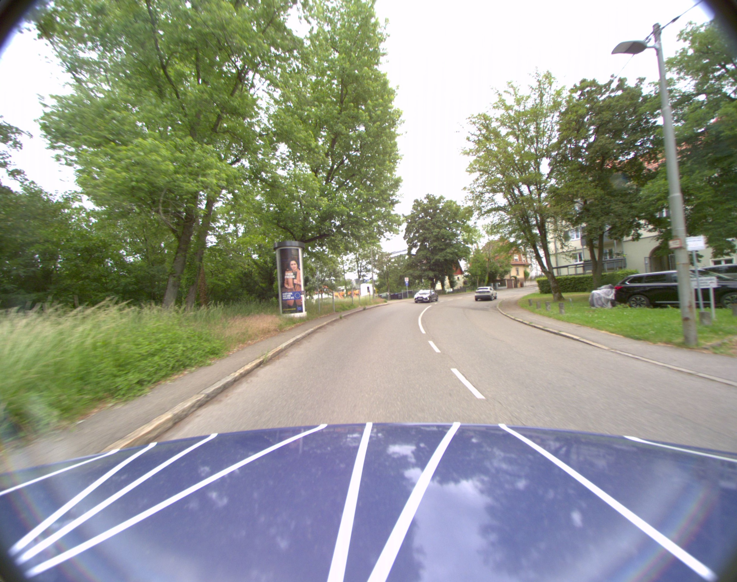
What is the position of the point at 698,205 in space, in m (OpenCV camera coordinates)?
(15.58, -4.17, 12.28)

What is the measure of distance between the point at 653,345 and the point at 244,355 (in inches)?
411

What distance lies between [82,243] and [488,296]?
31.0m

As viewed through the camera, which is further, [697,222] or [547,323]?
[697,222]

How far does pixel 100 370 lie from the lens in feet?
12.2

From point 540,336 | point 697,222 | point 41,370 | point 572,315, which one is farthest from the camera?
point 697,222

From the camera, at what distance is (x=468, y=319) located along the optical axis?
14126 millimetres

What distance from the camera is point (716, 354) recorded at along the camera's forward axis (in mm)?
5529

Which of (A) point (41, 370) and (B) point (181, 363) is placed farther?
(B) point (181, 363)

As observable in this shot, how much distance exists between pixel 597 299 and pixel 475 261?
48.3 m

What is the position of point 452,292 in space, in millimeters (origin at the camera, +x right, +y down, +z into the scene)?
(14329, -189, 44685)

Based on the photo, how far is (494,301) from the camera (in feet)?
84.9

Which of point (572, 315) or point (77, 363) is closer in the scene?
point (77, 363)

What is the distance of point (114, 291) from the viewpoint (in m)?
16.7

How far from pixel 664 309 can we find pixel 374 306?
55.5 ft

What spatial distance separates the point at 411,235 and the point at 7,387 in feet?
142

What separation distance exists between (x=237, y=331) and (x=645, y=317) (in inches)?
577

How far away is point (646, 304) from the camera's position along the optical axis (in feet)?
39.0

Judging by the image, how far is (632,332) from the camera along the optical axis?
7550 mm

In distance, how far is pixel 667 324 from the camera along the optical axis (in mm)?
8098

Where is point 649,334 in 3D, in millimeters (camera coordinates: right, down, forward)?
(7634, 1110, 7062)

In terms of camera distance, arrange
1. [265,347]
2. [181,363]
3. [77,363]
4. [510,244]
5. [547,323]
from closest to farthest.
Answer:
1. [77,363]
2. [181,363]
3. [265,347]
4. [547,323]
5. [510,244]

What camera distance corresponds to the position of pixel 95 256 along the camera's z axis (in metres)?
17.7
